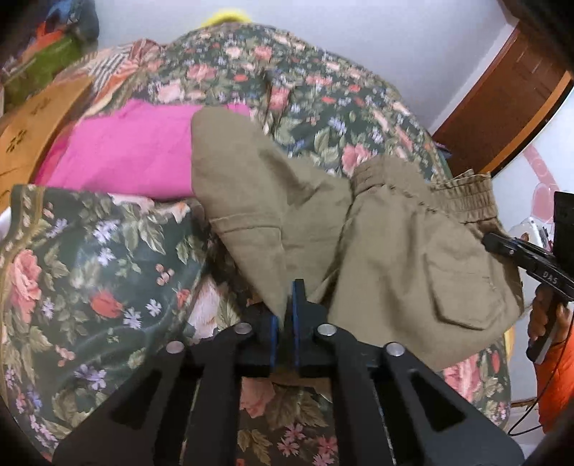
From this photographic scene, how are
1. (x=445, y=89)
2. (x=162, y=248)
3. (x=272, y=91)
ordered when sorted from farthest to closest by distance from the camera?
(x=445, y=89) > (x=272, y=91) > (x=162, y=248)

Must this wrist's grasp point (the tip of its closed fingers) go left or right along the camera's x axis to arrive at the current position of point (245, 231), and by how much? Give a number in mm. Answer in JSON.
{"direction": "left", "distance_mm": 18}

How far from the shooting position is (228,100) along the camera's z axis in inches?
11.99

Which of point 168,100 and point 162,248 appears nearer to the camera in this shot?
point 162,248

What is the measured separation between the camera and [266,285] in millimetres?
93

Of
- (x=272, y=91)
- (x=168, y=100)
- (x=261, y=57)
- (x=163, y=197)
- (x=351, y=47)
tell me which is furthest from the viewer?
(x=351, y=47)

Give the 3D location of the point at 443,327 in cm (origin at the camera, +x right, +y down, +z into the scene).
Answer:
(9.7, 6.0, 10.2)

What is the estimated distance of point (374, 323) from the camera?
0.335ft

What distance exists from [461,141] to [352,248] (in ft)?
7.64

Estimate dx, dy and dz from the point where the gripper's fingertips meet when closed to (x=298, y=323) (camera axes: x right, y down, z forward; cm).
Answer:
(0.4, -0.1, -5.3)

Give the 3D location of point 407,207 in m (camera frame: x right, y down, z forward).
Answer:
(0.090, -0.018, 0.149)

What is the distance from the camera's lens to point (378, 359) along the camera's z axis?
0.200 feet

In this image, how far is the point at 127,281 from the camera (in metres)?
0.12

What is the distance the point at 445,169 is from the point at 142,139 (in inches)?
21.78

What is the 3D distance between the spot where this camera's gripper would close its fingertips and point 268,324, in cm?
5.2

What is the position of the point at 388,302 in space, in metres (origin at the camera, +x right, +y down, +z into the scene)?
(0.055, 0.039, 0.107)

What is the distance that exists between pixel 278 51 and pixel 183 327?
548 millimetres

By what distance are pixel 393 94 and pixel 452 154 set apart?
6.038 feet

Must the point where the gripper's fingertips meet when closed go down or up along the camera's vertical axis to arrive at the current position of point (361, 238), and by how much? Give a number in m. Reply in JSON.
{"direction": "up", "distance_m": 0.030}

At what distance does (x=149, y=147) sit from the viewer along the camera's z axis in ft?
0.60

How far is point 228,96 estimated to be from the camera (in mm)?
311

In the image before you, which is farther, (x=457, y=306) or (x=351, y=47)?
(x=351, y=47)

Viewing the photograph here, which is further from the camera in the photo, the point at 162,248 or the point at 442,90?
the point at 442,90

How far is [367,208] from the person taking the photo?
0.468 feet

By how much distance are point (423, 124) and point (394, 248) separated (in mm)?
2464

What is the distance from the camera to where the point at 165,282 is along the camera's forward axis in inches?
5.58

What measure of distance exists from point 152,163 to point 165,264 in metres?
0.10
